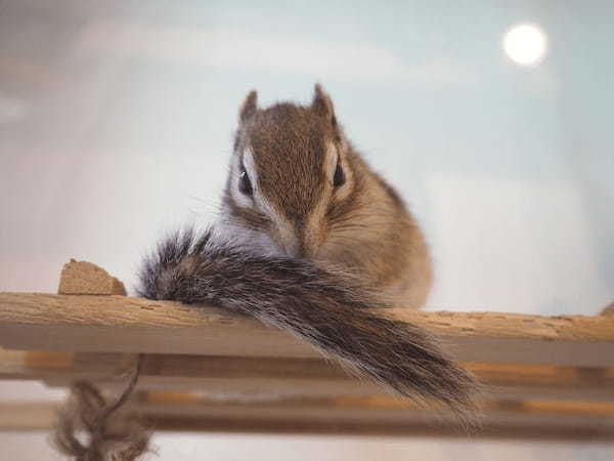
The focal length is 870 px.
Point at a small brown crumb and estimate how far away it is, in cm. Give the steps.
Position in the image: (88, 280)
Edge pixels: (60, 275), (125, 288)
Apparent size = sqrt((125 - 60)**2 + (288 - 275)**2) = 66 px
Actual size ~ 1.5 cm
Depth = focal length * actual size / apparent size = 870 * 1.5 / 66 = 19.8 cm
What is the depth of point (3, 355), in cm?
23.6
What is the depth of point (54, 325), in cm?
19.5
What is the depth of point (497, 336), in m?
0.200
